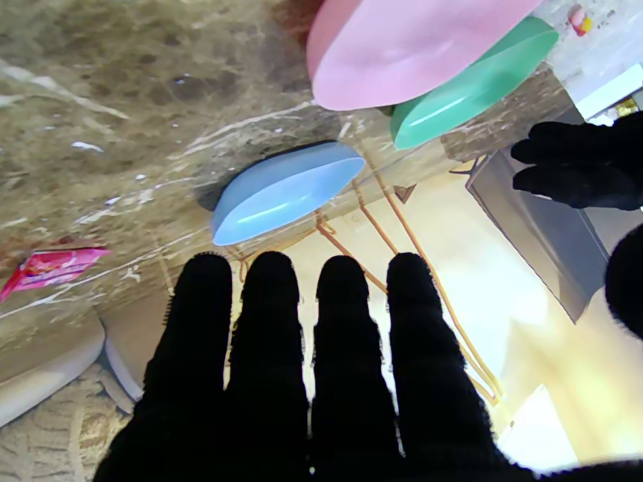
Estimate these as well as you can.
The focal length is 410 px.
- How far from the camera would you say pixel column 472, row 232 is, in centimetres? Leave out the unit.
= 83.3
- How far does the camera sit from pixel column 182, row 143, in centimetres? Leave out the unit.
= 21.4
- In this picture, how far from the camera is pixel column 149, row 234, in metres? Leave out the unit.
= 0.310
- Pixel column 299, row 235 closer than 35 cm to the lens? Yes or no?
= No.
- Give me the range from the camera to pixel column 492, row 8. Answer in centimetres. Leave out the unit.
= 20.4
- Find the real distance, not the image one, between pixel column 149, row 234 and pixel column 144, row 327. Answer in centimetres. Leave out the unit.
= 29.0
